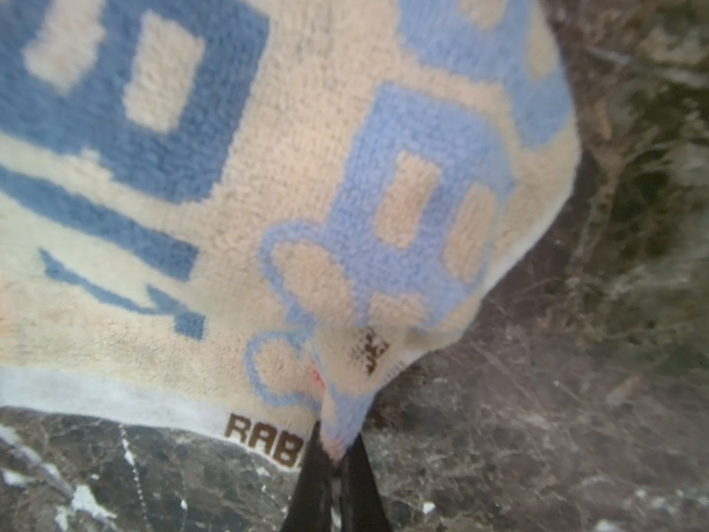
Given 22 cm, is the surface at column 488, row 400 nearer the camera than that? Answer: yes
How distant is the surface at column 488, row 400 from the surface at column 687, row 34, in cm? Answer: 10.1 cm
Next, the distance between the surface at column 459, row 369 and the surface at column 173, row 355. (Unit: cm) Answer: 8.7 cm
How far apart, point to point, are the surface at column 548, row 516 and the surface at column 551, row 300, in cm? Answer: 8.1 cm
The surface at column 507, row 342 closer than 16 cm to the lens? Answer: yes
